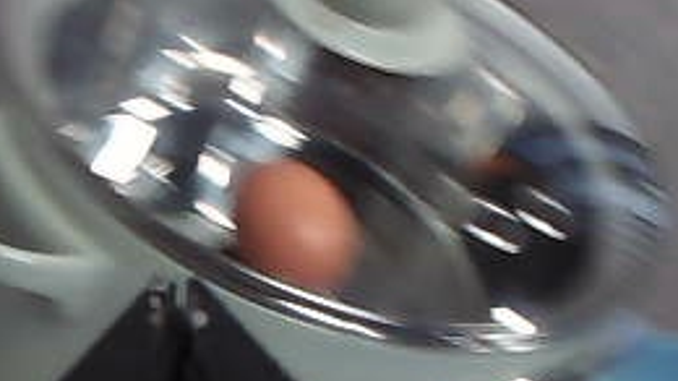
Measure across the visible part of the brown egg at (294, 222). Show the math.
Actual size ≈ 4.9 cm
Edge pixels: (237, 201), (357, 246)
Apparent size = √((357 − 237)² + (246 − 201)²) = 128 px
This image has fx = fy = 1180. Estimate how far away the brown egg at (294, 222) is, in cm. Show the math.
Depth = focal length × actual size / apparent size = 1180 × 4.9 / 128 = 45.2 cm
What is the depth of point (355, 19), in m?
0.38
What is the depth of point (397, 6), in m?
0.37
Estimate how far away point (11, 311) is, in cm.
36.1
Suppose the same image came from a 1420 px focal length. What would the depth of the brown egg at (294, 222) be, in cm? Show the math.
Depth = focal length × actual size / apparent size = 1420 × 4.9 / 128 = 54.4 cm
